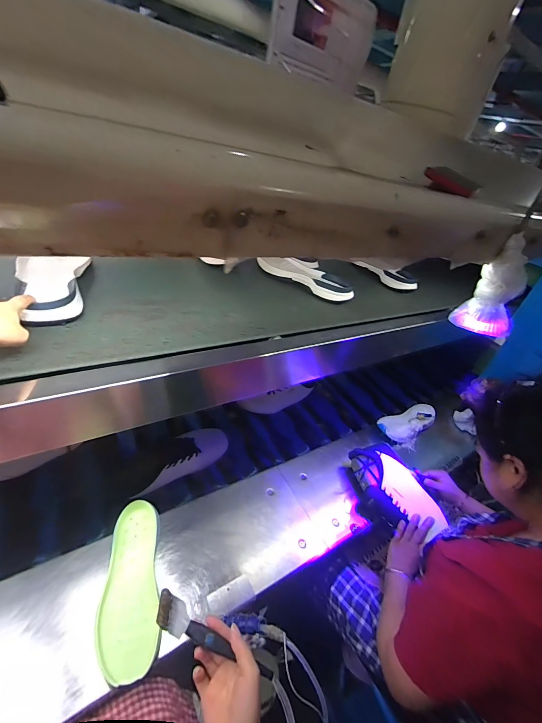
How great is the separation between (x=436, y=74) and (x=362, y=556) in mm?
1325

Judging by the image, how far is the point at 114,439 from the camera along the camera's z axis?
0.879m

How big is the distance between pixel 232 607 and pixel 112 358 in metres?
0.520

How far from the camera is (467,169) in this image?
825mm

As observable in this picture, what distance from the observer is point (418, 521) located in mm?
743

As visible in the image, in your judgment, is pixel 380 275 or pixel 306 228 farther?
pixel 380 275

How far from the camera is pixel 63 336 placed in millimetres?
512

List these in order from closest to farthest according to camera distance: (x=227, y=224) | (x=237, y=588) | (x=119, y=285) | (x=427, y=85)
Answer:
1. (x=227, y=224)
2. (x=237, y=588)
3. (x=119, y=285)
4. (x=427, y=85)

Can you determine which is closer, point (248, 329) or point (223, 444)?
point (248, 329)

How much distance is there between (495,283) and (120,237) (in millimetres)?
611

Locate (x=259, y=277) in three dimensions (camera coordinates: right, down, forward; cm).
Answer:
(-3.0, -23.5, 86.1)

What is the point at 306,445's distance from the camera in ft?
3.294

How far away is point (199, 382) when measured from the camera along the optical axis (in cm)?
98.9

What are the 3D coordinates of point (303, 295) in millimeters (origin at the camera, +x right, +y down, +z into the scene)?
(87, -176, 827)

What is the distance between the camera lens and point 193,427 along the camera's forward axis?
1030 millimetres

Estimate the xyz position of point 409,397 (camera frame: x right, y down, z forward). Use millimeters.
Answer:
(624, 163, 1386)

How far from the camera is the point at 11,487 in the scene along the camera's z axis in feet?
2.474

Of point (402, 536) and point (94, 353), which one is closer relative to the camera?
point (94, 353)

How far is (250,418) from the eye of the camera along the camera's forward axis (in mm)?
1120

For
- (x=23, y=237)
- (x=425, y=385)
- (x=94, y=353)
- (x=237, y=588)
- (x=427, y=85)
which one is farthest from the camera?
(x=425, y=385)

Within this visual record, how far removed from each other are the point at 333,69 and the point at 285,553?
1.227 metres

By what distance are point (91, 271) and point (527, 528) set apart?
0.993 meters

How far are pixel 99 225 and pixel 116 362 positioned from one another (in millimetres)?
289
